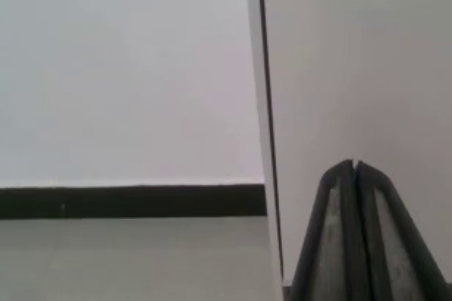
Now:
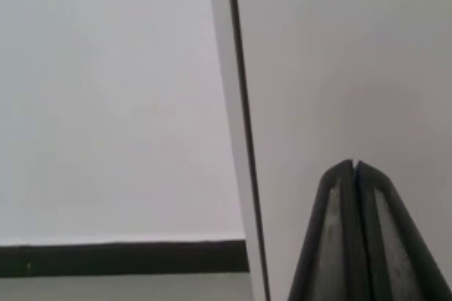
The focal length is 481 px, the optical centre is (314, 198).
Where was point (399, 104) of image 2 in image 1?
[382, 15]
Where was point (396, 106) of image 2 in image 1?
[379, 16]
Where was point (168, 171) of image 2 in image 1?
[190, 117]
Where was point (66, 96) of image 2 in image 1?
[108, 47]
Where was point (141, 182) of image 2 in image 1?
[167, 127]
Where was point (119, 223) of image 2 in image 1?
[146, 167]
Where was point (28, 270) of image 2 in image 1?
[63, 211]
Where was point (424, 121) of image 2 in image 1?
[400, 29]
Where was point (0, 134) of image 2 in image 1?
[49, 81]
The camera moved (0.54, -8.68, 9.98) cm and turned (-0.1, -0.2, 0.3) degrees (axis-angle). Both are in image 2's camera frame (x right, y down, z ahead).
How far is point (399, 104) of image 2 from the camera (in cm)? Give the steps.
In image 1: (382, 15)
Lens distortion: small
With the camera's turn undone = (382, 15) rotated by (0.1, 0.2, -0.3) degrees = (383, 14)
Shift in y = 14 - 104 = -90 px
Pixels from centre = 14 - 198 = -184 px
Depth = (focal length * move down - pixels from centre * move ahead) / shift = (481 * (-8.68) - (-184) * 9.98) / (-90) = (-4175.08 - (-1836.32)) / (-90) = -2338.76 / (-90) = 26.0 cm
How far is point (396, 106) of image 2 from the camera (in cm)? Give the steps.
In image 1: (379, 16)
Lens distortion: small
With the camera's turn undone = (379, 16) rotated by (0.1, 0.2, -0.3) degrees = (380, 15)
Shift in y = 15 - 106 = -91 px
Pixels from centre = 15 - 198 = -183 px
Depth = (focal length * move down - pixels from centre * move ahead) / shift = (481 * (-8.68) - (-183) * 9.98) / (-91) = (-4175.08 - (-1826.34)) / (-91) = -2348.74 / (-91) = 25.8 cm
